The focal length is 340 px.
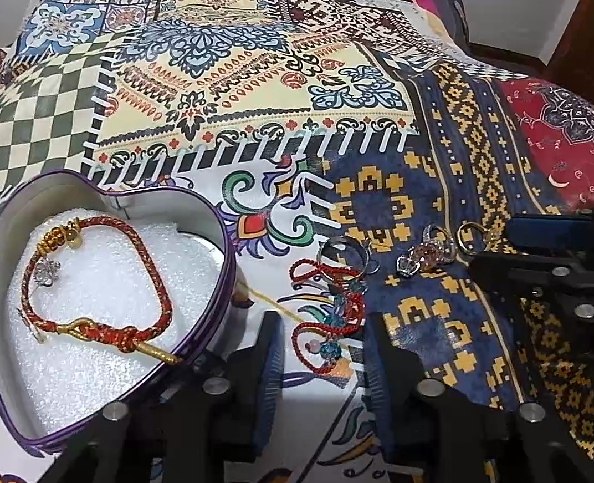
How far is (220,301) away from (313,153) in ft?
0.287

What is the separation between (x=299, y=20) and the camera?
1.356 feet

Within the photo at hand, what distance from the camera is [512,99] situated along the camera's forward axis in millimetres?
195

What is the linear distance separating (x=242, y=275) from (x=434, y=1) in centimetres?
156.3

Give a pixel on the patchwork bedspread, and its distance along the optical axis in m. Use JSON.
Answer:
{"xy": [241, 75], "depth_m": 0.168}

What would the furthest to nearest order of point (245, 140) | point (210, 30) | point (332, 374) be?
point (210, 30), point (245, 140), point (332, 374)

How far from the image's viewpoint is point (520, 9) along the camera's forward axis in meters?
1.211

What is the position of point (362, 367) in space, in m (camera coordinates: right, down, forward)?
(0.023, 0.046, 0.117)

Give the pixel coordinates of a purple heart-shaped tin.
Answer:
[0, 235]

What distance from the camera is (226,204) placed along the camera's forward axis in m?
0.153

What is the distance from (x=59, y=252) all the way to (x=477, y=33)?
1.986 m

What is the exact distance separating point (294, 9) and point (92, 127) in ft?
1.323

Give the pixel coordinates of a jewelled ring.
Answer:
(427, 247)

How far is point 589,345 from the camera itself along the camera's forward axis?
74 mm

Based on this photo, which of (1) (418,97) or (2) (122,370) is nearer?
(2) (122,370)

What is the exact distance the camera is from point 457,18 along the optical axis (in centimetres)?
109.3

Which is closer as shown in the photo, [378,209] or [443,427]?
[443,427]

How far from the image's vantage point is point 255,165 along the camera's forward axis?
15.5 centimetres

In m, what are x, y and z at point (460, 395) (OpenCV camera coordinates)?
(0.038, 0.037, 0.069)

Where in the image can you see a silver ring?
(344, 252)

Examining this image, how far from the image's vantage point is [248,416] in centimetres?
7.2
